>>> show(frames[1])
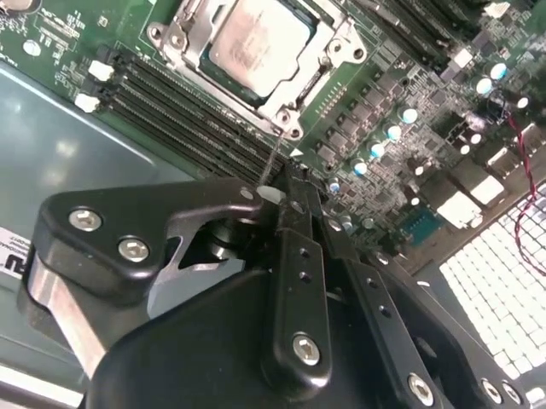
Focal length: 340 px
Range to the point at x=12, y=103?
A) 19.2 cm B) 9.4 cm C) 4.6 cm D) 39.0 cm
A)
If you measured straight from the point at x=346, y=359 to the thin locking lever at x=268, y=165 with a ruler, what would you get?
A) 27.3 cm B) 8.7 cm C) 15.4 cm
C)
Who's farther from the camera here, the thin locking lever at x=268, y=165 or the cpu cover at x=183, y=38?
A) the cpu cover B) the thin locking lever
B)
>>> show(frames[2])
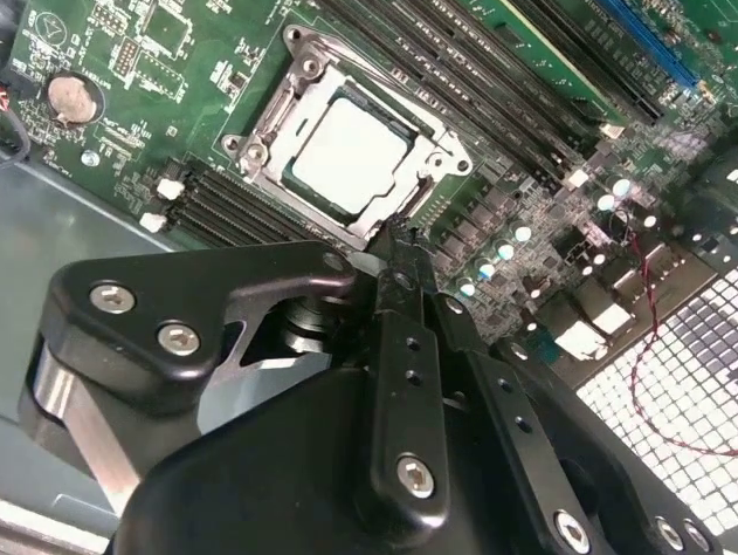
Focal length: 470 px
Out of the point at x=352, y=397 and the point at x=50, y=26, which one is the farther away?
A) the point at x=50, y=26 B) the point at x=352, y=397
A)
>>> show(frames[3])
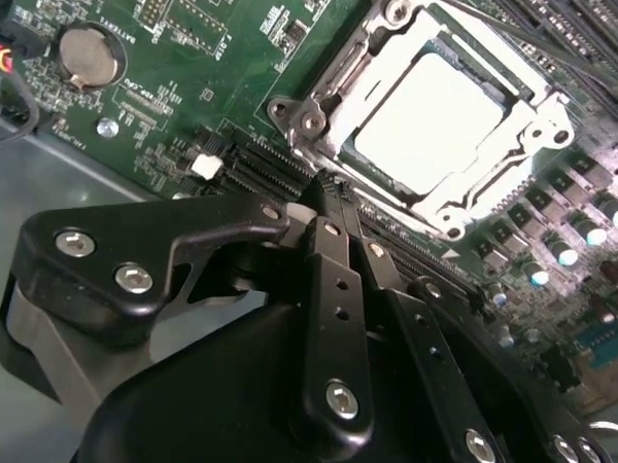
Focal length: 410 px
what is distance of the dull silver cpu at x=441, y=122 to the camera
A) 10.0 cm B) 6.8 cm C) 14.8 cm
C)
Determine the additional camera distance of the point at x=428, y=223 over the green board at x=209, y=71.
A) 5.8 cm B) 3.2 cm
B)
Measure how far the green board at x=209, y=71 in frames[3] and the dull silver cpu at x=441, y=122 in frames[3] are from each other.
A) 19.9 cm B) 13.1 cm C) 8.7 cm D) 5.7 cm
C)
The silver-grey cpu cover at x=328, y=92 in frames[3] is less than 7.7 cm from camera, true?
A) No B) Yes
A)
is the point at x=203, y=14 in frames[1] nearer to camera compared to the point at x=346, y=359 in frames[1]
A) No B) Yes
A)
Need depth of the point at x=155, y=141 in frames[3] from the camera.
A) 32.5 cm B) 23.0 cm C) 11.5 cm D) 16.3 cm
D)
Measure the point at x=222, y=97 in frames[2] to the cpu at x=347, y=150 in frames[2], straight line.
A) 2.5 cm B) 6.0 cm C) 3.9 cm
B)
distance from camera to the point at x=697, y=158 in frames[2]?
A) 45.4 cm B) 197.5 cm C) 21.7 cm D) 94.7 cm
C)
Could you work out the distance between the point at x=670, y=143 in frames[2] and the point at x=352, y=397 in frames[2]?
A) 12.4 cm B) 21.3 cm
B)
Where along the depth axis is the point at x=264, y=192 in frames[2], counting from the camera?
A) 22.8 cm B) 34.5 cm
A)
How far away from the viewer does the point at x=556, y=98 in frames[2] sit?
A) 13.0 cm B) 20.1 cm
B)
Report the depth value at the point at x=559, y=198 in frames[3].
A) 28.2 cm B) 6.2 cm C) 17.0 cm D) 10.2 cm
C)
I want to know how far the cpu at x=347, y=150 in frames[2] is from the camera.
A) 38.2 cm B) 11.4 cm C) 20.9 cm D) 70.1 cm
C)
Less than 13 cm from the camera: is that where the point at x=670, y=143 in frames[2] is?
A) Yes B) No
B)
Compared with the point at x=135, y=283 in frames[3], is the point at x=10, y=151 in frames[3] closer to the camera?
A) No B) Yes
A)
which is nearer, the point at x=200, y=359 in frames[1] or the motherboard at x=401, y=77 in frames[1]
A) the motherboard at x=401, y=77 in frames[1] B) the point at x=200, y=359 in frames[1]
B)
